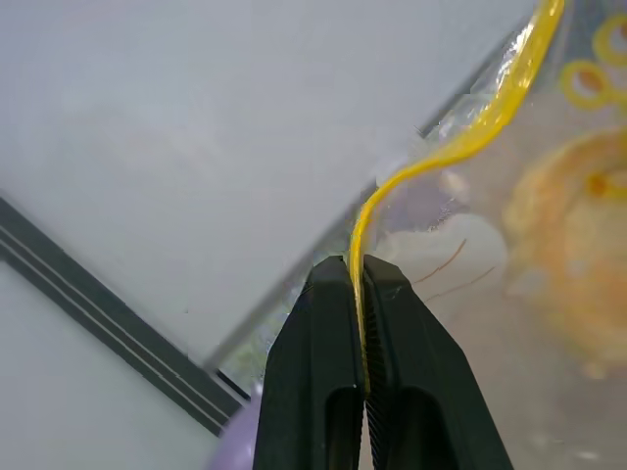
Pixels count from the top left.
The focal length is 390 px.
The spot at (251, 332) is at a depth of 66.9 centimeters.
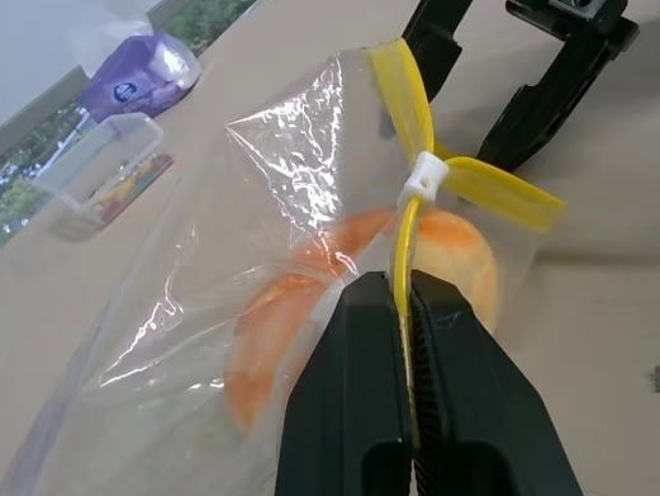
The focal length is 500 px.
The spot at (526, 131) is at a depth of 16.8 centimeters.
